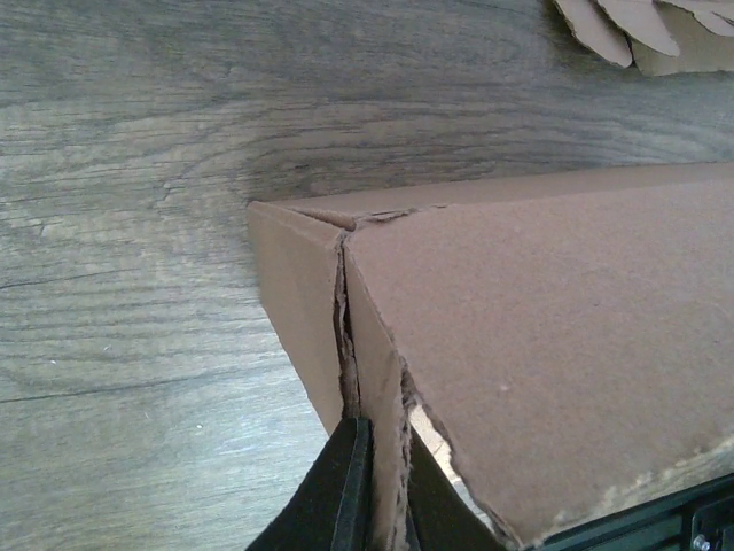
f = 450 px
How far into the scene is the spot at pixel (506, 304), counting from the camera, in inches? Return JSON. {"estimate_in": 3.7}
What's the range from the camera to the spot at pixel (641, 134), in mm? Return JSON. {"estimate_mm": 345}
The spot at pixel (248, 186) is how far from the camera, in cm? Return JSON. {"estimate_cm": 25.3}
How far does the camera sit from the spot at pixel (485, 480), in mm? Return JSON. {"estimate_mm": 62}
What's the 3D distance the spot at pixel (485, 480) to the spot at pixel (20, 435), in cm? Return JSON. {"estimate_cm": 26.6}
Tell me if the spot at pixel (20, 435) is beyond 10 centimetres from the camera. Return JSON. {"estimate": true}
